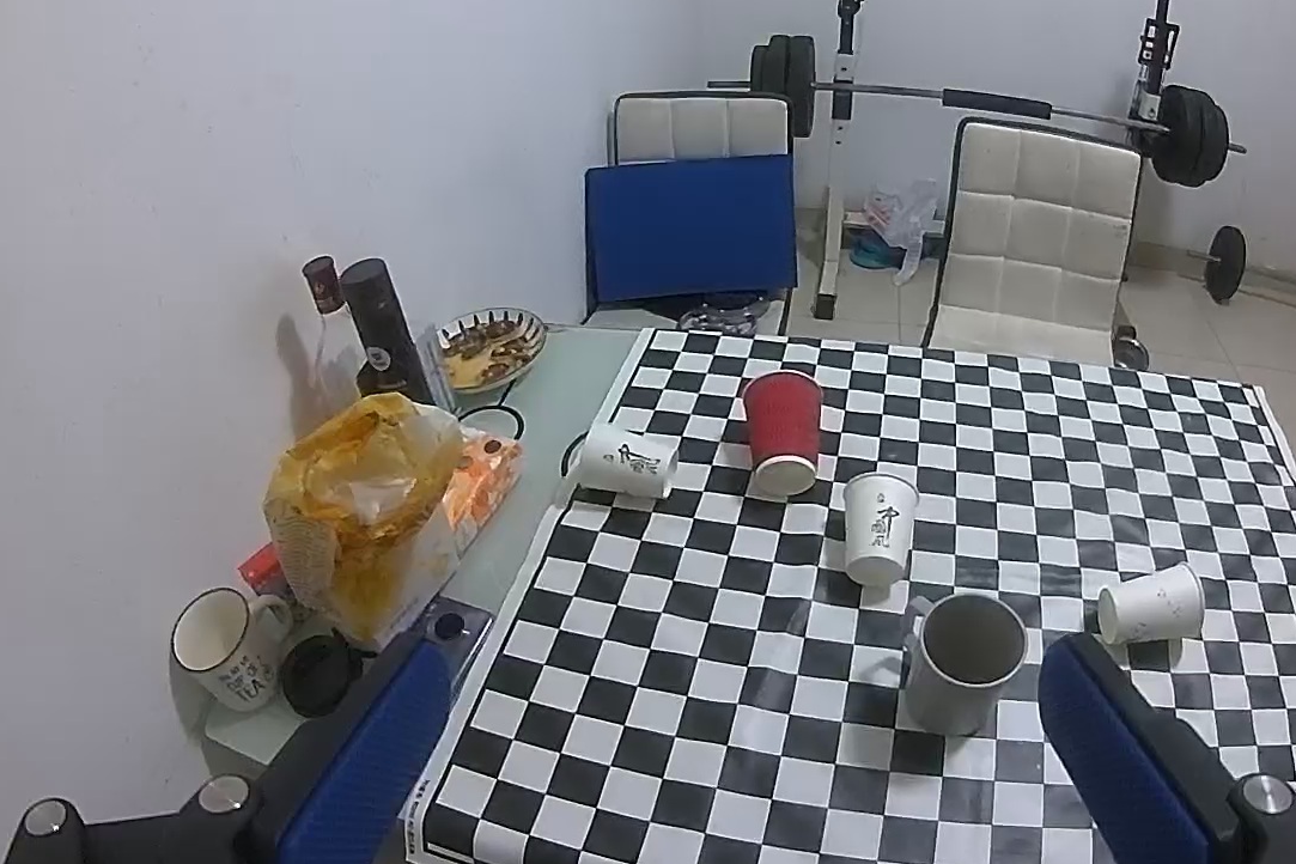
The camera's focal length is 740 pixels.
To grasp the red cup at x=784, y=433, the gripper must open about 7.6 cm.
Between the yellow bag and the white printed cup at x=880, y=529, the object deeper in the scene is the white printed cup.
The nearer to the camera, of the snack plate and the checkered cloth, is the checkered cloth.
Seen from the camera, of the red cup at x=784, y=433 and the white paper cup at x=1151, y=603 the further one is the red cup.
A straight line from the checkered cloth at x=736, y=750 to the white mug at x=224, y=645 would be 50.0 cm long.
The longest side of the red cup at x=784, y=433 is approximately 13.9 cm.
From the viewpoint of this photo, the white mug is 56.3 cm away.
